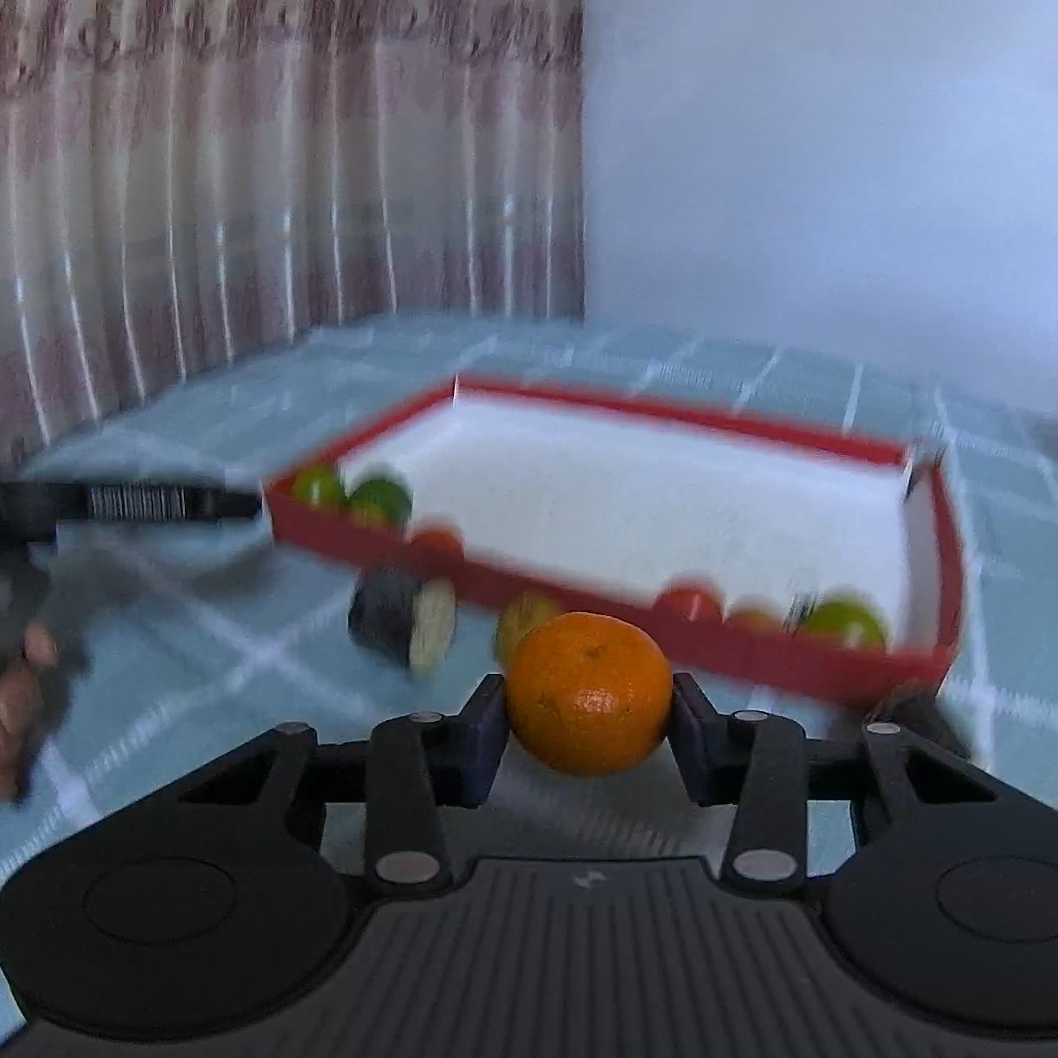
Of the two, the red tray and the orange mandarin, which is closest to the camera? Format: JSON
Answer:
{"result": "orange mandarin"}
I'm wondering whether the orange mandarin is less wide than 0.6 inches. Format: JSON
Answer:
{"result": false}
